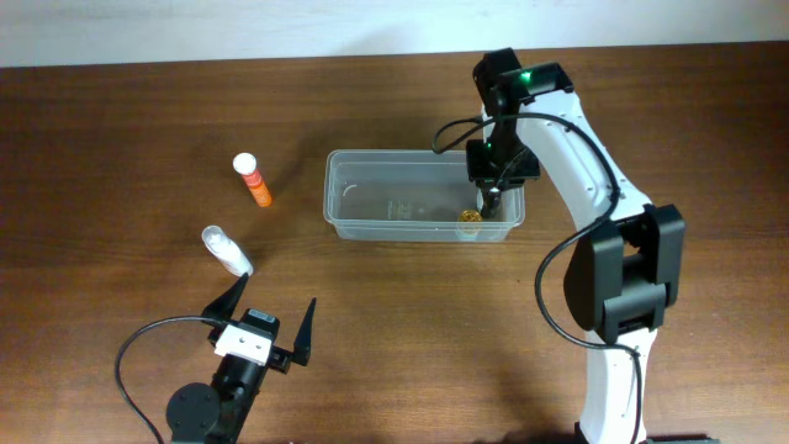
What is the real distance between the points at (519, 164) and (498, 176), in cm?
3.5
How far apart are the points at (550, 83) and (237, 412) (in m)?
0.526
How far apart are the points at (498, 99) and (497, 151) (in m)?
0.121
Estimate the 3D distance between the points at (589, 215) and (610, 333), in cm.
12.3
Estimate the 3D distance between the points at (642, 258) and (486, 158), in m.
0.291
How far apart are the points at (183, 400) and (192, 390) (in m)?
0.013
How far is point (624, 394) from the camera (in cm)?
61.9
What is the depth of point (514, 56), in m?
0.728
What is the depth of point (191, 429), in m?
0.582
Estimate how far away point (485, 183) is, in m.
0.811
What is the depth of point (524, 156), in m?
0.761
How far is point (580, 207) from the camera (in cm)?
56.2
